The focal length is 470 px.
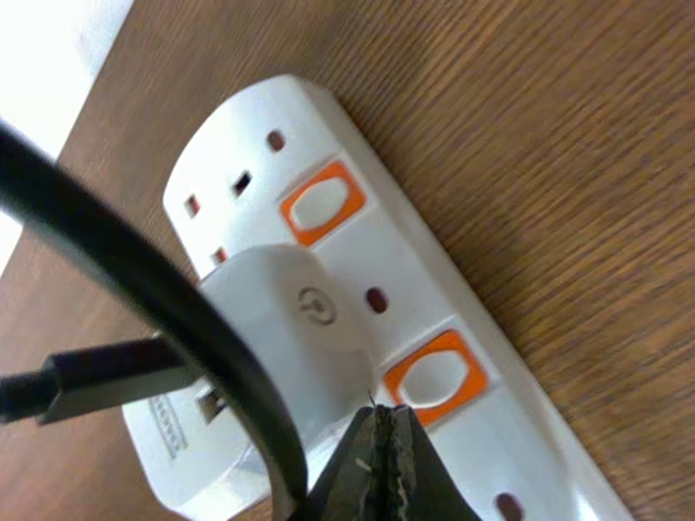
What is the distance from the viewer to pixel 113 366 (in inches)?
3.29

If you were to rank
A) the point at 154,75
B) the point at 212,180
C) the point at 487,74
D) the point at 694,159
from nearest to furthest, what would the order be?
the point at 694,159 → the point at 487,74 → the point at 212,180 → the point at 154,75

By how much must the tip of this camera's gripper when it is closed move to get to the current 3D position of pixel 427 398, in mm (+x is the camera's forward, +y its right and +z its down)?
(13, 11, -2)

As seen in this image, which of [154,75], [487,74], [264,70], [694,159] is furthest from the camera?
[154,75]

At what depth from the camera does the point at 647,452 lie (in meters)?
0.102

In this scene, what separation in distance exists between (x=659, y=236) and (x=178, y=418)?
0.115 metres

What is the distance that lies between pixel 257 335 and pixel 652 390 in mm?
88

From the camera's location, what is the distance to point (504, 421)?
0.330 feet

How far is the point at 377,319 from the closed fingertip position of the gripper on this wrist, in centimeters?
2.8

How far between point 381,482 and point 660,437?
0.242ft

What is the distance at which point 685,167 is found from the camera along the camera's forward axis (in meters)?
0.096

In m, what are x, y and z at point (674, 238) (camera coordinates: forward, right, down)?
(0.097, 0.072, -0.005)

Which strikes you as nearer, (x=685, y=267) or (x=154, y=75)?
(x=685, y=267)

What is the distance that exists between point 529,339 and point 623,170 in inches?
1.85

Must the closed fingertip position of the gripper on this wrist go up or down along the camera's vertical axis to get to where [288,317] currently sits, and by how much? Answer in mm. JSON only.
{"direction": "up", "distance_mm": 23}

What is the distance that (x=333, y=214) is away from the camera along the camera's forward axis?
0.407 ft

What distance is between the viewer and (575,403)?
111mm

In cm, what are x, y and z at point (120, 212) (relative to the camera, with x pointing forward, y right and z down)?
(23.6, -10.9, -2.3)

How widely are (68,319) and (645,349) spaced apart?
27.9 cm

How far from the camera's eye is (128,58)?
22.6 centimetres

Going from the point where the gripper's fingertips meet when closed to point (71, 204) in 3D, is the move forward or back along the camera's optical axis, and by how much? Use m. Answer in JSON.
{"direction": "back", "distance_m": 0.047}

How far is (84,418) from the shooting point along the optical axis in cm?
26.6

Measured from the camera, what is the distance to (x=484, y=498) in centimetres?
10.1

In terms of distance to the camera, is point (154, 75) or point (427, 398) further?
point (154, 75)

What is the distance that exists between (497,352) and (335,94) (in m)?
0.095

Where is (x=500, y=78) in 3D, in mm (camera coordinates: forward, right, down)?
(120, 40, -48)

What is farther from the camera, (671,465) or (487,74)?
(487,74)
